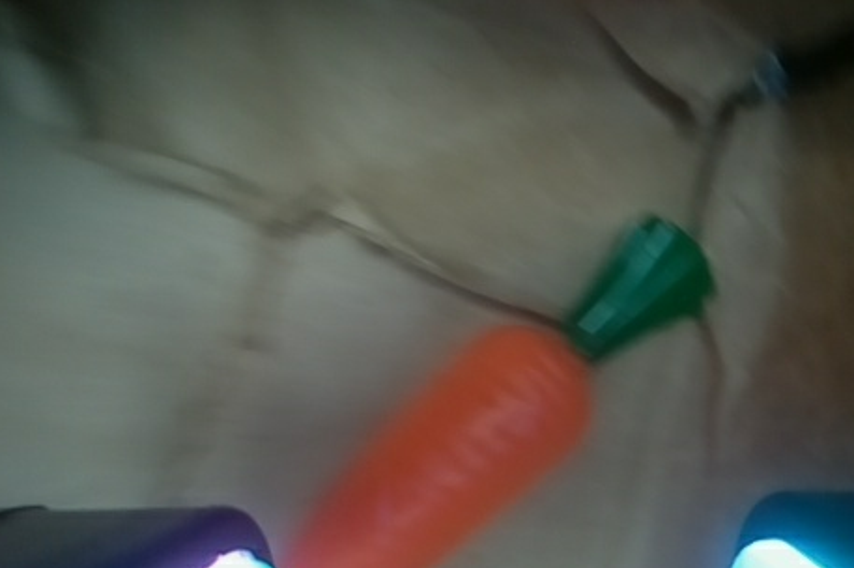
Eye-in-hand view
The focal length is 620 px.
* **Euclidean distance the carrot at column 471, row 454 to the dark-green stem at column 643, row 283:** 0.050 m.
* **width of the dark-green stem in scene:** 0.019 m.
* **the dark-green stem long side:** 0.033 m.
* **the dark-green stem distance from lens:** 0.128 m.
